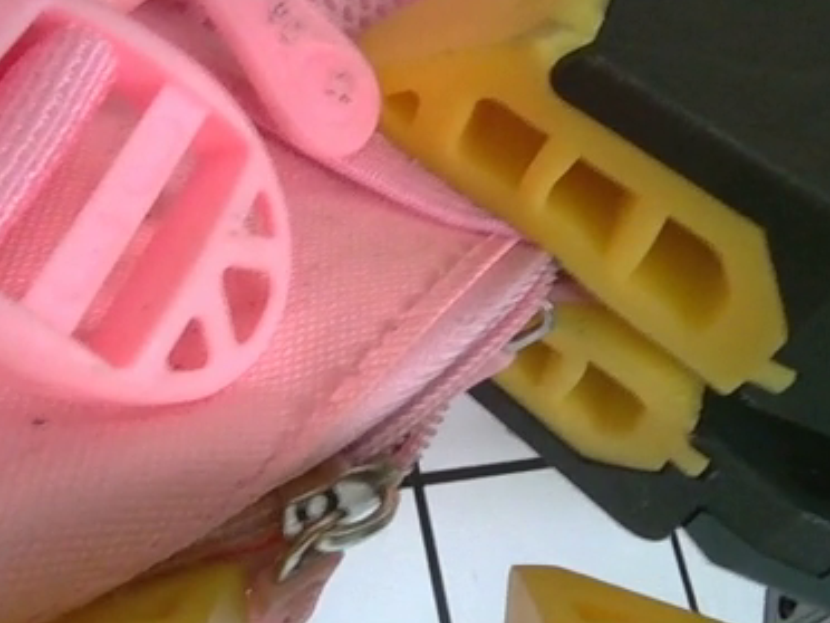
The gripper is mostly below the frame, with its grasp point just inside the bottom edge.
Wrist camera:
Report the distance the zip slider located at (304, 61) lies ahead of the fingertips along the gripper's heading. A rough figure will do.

25mm.

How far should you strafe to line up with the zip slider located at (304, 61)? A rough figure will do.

8mm left.

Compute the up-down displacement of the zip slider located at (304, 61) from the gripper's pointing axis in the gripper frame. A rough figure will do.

52mm up.

